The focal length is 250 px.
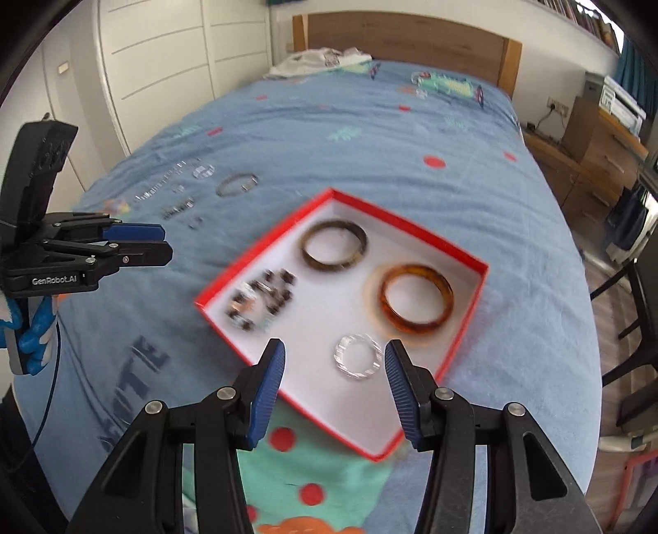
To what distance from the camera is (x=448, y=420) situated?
0.062 meters

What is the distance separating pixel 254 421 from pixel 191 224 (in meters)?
0.336

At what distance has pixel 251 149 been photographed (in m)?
0.442

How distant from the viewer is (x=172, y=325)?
9.07 inches

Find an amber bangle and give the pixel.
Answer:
[415, 298]

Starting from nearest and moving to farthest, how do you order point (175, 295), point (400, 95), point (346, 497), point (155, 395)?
point (346, 497)
point (155, 395)
point (175, 295)
point (400, 95)

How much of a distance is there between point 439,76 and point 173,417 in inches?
58.12

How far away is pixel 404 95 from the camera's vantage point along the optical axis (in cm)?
76.4

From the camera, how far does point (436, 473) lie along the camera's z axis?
4.3cm

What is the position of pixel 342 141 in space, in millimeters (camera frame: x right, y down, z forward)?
(15, -280, 459)

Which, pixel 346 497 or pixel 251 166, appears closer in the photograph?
pixel 346 497

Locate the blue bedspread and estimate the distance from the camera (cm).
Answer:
(370, 143), 45.5 cm

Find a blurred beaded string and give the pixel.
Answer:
(263,299)

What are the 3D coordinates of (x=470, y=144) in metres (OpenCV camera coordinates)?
(0.343, -0.343, 0.506)

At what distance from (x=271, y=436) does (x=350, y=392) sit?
0.074 metres

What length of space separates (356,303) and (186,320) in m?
0.179

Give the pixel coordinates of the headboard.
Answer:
(403,37)

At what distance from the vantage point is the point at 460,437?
5.4cm

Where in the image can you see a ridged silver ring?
[359, 355]

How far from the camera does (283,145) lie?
0.448 meters

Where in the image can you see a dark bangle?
[334, 245]

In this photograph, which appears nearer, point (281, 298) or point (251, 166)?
point (281, 298)

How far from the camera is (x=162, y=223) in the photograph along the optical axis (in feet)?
1.093
